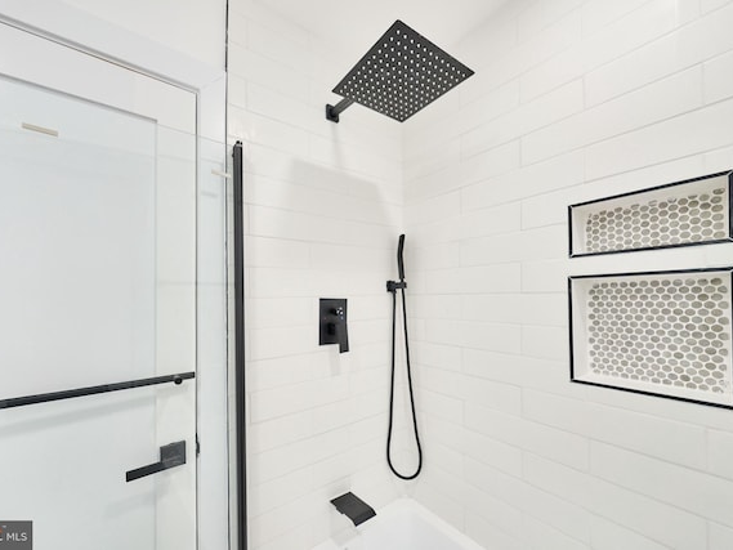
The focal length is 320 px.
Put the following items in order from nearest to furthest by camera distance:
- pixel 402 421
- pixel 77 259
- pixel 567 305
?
pixel 77 259 → pixel 567 305 → pixel 402 421

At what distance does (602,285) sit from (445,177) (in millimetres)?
788

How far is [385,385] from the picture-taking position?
1654 mm

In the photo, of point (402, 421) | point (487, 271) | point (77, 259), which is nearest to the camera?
point (77, 259)

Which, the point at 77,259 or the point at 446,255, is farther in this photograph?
the point at 446,255

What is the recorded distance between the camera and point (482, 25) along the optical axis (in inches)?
56.6

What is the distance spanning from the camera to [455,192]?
1.51m

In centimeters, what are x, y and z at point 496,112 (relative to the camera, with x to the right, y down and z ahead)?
(54, -67, 137)

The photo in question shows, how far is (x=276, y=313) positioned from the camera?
1290mm

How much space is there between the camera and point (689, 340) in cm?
95

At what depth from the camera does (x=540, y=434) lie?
122 centimetres

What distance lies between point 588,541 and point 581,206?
1.11m

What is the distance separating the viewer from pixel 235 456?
3.62 ft

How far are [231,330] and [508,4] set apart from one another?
168cm

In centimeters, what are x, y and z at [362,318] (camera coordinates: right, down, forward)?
(-2, 21, 158)

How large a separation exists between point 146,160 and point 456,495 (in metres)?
1.80

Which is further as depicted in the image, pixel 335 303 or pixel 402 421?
pixel 402 421

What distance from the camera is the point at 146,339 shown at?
0.95m

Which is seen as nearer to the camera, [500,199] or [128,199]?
[128,199]

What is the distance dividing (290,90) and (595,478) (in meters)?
1.82

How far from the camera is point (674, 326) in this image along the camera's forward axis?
0.98 m

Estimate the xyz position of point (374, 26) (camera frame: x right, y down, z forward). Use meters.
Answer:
(0.03, -1.10, 1.44)

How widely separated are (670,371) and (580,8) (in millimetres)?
1211
